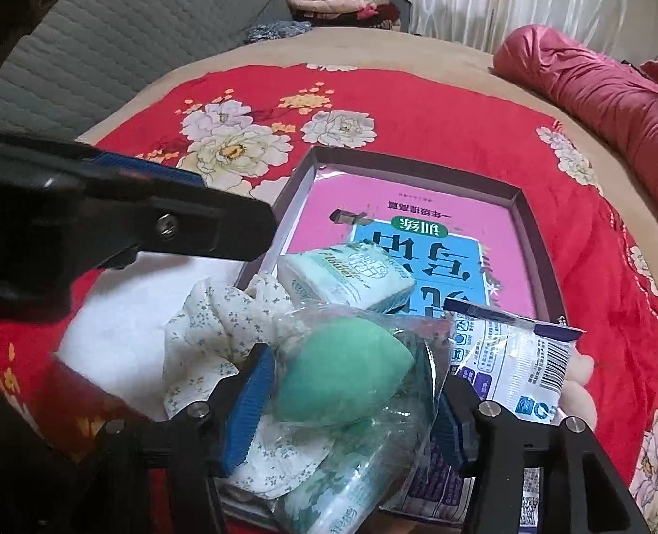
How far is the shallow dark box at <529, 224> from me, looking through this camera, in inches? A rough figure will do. Approximately 9in
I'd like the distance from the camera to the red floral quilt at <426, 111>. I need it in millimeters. Approximately 444mm
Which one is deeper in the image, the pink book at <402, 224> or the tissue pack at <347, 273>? The pink book
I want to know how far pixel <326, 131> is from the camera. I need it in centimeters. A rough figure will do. Approximately 40cm
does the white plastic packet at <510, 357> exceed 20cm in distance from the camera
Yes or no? No
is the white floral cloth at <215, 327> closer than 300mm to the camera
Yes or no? Yes
